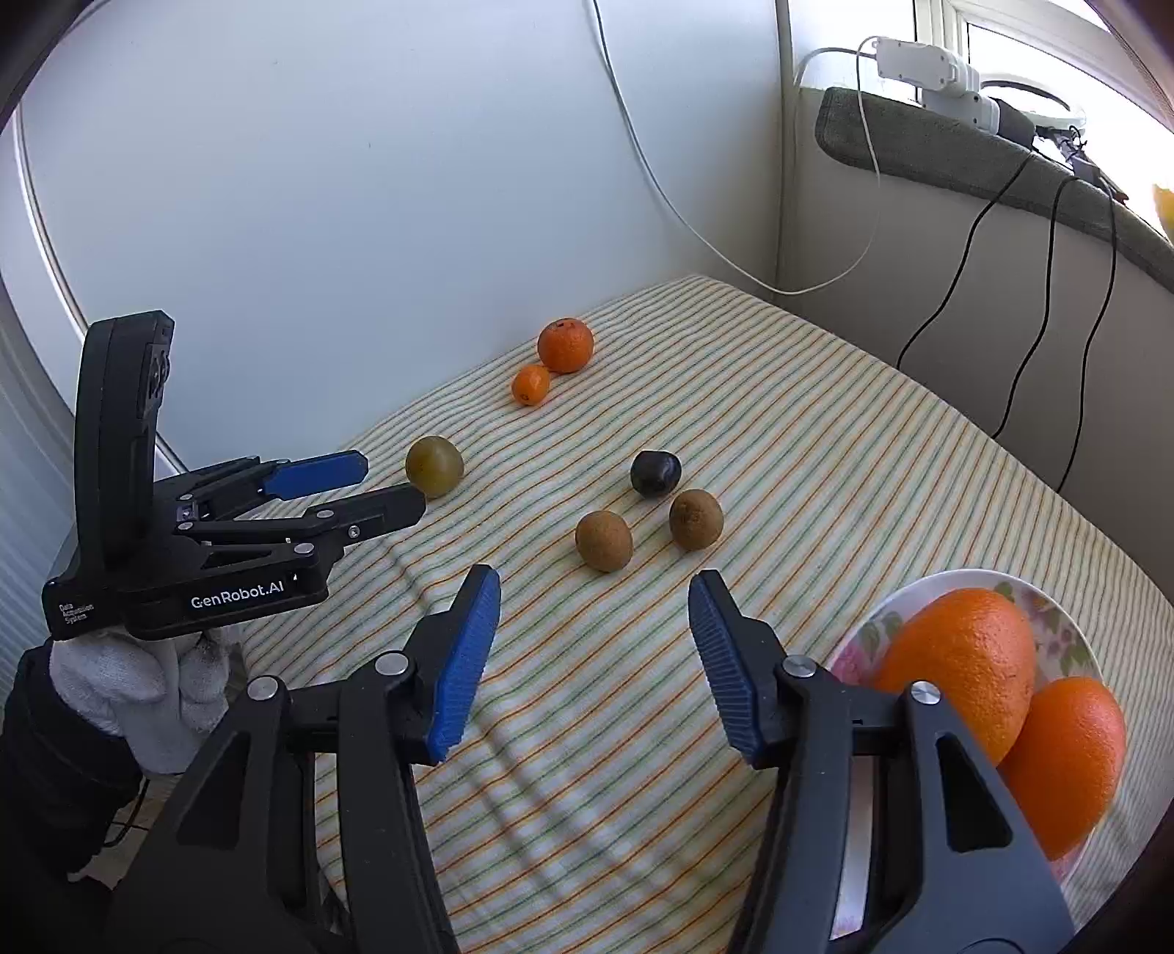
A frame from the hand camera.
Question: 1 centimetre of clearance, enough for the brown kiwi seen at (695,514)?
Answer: No

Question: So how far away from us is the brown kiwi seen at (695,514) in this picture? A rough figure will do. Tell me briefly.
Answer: Its depth is about 20 centimetres.

